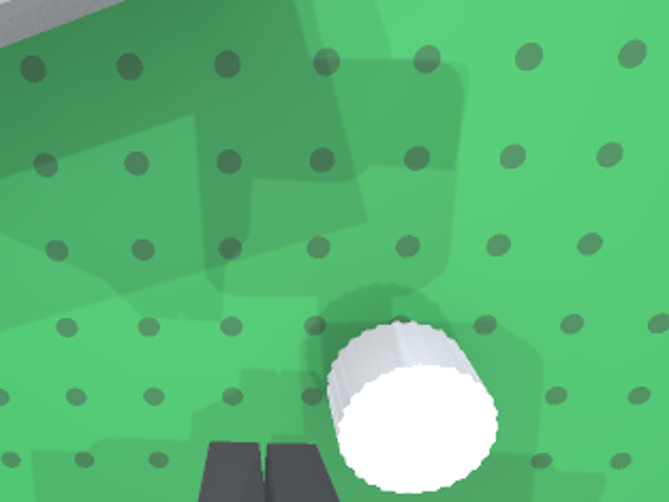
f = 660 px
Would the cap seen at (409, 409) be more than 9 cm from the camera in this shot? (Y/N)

Y.

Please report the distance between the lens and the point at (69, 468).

14.8 cm.

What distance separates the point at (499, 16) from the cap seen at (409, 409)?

7.3 cm.

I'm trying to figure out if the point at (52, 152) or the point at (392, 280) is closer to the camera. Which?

The point at (52, 152).

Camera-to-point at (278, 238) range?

13.4 cm.

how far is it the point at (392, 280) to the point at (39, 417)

8.6 cm.

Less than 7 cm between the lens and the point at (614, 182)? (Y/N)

N.

